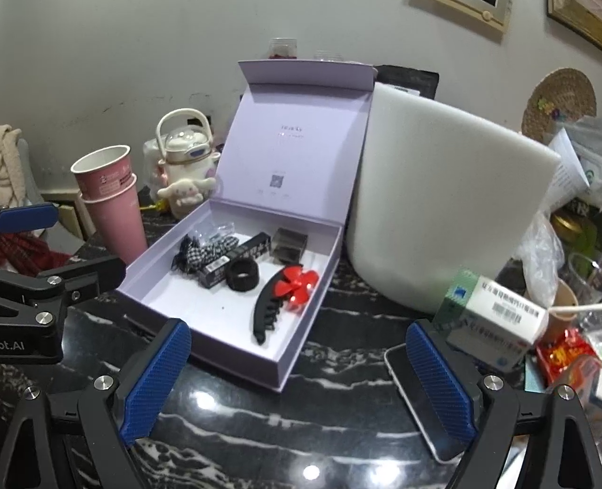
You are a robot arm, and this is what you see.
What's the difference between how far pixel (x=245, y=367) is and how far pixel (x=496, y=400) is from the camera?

The depth offset of pixel (x=245, y=367) relative to pixel (x=496, y=400) is 19.3 centimetres.

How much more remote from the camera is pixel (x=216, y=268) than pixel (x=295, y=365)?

Relative to pixel (x=295, y=365), pixel (x=216, y=268) is further back by 7.4 centimetres.

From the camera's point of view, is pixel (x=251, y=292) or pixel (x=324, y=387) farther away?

Of pixel (x=324, y=387) and pixel (x=251, y=292), the more distant from the viewpoint is pixel (x=251, y=292).

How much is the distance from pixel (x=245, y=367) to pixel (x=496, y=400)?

Pixel (x=245, y=367) and pixel (x=496, y=400) sit about 23.3 centimetres from each other.

